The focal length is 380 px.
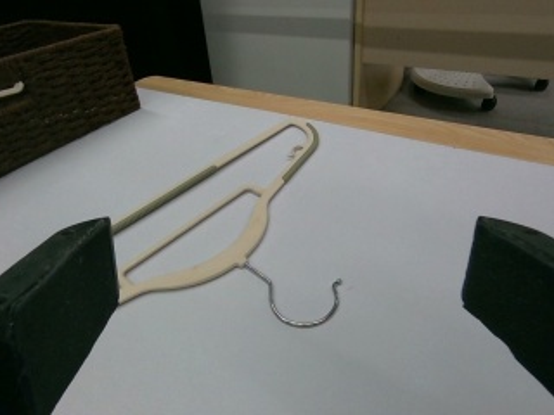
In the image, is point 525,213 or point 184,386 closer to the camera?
point 184,386

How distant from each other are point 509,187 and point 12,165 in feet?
1.723

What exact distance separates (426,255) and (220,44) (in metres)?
1.704

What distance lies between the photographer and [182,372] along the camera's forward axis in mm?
223

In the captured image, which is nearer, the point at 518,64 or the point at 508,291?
the point at 508,291

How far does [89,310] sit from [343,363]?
17.9 centimetres

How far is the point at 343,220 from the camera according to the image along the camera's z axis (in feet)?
1.055

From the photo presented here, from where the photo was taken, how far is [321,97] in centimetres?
162.6

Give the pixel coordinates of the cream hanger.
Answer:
(236, 234)

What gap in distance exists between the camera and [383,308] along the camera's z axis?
24.9 cm

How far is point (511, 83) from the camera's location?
1.901 meters

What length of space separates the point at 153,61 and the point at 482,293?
5.307 ft

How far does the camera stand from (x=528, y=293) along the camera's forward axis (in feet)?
0.259

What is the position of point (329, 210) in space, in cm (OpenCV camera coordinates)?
(4.6, 0.2, 33.3)

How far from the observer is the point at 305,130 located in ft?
1.463

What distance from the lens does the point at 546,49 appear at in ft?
3.807

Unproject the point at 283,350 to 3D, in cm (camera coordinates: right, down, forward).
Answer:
(0.3, 8.8, 23.1)

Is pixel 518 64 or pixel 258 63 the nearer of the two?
pixel 518 64

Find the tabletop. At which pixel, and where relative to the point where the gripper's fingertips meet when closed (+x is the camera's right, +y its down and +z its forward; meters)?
(444,225), offset (0.130, 0.006, 0.194)
